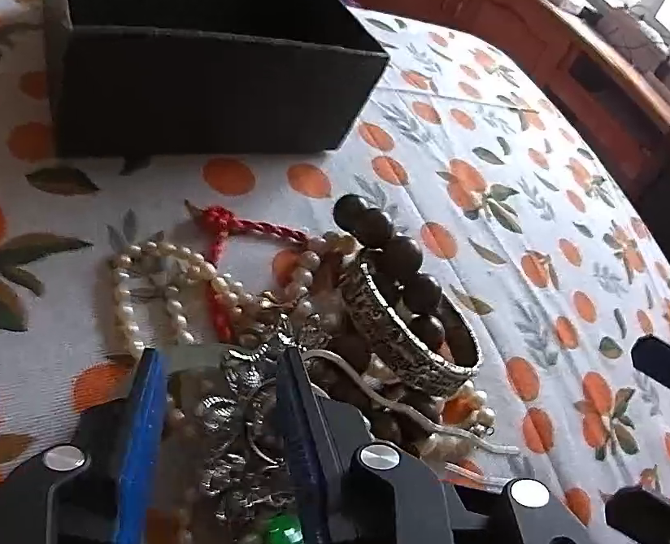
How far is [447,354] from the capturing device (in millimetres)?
160

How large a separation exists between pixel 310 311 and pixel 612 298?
0.746ft

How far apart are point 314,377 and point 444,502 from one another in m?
0.077

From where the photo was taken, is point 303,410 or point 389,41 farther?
point 389,41

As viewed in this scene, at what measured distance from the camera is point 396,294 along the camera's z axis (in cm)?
15.8

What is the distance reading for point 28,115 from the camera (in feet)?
0.538

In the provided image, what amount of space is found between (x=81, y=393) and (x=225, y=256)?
0.229 ft

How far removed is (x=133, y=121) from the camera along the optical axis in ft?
0.525

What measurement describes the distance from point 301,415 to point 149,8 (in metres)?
0.233

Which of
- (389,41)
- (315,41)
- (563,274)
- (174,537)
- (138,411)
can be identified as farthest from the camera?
(389,41)

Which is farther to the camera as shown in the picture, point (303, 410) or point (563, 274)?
point (563, 274)

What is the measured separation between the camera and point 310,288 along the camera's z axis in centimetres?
17.4

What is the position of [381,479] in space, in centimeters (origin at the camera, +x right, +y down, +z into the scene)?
(0.9, 3.3, 7.5)

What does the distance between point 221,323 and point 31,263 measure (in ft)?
0.208

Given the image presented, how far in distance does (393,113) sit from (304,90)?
4.28 inches

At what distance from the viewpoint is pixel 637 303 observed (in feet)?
0.986

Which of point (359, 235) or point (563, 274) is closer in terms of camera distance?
point (359, 235)

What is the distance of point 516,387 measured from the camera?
0.662ft

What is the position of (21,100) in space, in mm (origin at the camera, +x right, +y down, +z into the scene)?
(-126, -70, 166)

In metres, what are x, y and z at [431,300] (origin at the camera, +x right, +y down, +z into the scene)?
(0.031, 0.009, 0.160)

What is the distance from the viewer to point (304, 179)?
212mm

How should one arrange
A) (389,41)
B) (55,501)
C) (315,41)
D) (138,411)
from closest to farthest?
(55,501) < (138,411) < (315,41) < (389,41)

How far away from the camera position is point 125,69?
0.139 meters
